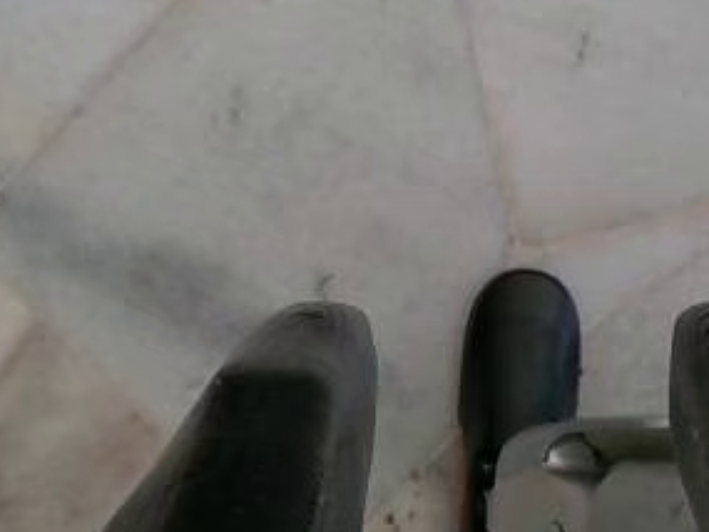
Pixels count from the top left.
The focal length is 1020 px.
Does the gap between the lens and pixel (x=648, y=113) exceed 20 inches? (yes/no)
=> yes
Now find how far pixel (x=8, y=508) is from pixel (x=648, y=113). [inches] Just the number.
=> 19.3
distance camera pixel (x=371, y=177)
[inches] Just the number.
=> 25.3
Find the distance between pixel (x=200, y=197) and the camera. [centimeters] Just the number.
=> 65.5
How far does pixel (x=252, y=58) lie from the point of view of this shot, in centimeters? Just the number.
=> 64.9
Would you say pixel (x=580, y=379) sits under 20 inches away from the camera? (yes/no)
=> no
